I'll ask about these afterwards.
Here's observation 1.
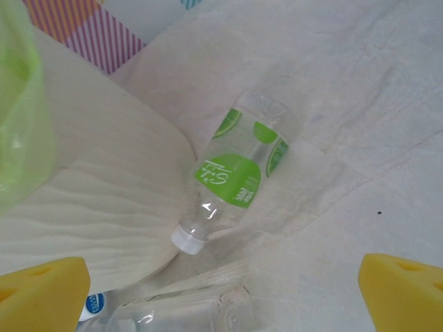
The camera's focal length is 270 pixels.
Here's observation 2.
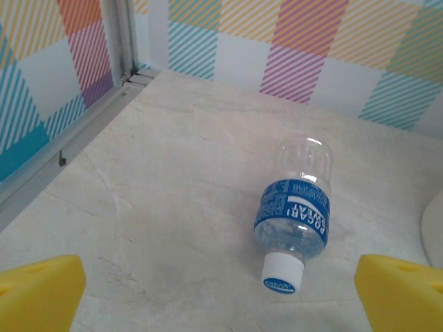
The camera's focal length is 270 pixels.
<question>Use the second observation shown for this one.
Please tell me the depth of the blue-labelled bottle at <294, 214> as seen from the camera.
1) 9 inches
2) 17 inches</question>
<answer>1</answer>
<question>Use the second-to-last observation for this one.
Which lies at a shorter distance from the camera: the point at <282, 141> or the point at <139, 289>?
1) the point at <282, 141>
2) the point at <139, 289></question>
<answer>1</answer>
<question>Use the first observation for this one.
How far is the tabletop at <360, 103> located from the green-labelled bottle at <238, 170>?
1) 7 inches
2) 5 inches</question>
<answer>2</answer>
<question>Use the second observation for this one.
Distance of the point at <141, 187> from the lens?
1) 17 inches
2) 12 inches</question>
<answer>2</answer>
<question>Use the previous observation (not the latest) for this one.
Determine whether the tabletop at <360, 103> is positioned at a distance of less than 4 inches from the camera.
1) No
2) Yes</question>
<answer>1</answer>
